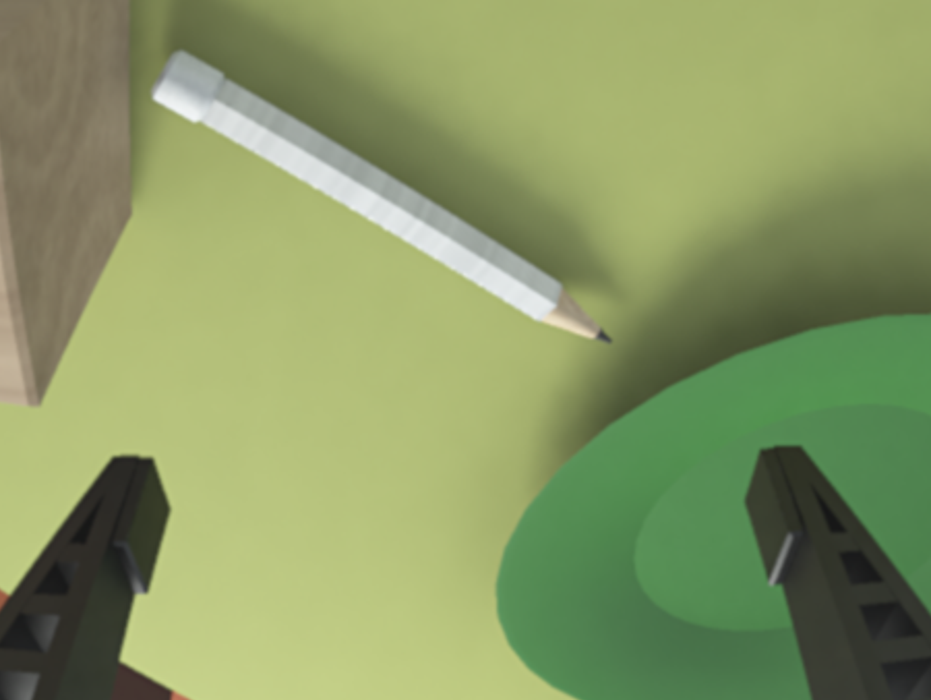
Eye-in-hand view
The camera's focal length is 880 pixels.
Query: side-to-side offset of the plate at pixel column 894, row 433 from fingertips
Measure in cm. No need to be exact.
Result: right 11 cm
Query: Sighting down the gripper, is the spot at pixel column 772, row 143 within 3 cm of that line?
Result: no
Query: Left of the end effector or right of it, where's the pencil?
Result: left
